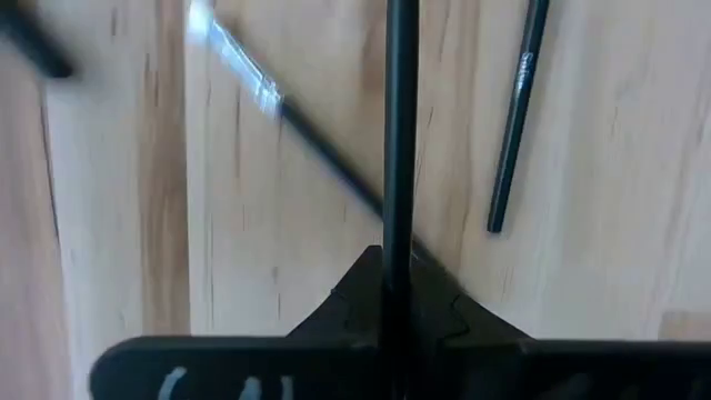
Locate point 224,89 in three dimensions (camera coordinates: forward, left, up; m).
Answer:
(0.116, 0.043, 0.037)

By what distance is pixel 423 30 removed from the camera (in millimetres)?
116

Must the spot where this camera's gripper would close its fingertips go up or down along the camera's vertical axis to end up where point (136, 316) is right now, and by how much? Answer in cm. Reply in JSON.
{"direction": "down", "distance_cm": 2.1}

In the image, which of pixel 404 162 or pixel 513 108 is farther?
pixel 513 108

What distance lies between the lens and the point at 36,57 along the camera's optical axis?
0.348 feet

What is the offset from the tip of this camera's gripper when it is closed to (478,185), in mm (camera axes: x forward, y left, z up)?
(16, -32, 25)

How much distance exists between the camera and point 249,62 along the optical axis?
0.114 meters

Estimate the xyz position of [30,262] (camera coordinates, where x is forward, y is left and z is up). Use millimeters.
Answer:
(123, 113, -21)

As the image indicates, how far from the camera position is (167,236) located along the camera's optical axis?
124 millimetres

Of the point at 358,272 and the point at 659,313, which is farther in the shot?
the point at 659,313

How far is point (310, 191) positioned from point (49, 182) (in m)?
0.087

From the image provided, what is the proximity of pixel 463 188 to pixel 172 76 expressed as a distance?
103mm

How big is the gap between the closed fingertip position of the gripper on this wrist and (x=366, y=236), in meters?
0.020

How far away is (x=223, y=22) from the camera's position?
113 mm

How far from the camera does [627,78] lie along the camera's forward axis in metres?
0.121

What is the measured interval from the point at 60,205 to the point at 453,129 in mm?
135

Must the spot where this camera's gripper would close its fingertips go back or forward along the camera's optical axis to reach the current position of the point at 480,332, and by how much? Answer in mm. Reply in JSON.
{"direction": "back", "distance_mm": 50}

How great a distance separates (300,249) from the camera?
0.415 feet

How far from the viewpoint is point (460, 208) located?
0.414ft

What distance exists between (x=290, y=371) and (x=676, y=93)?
0.155 meters

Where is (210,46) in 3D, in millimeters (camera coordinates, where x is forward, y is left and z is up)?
(113, 47, 50)

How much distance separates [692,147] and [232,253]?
0.546 feet

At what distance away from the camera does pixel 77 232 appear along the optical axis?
4.81 inches

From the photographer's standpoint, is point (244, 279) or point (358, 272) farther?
point (244, 279)
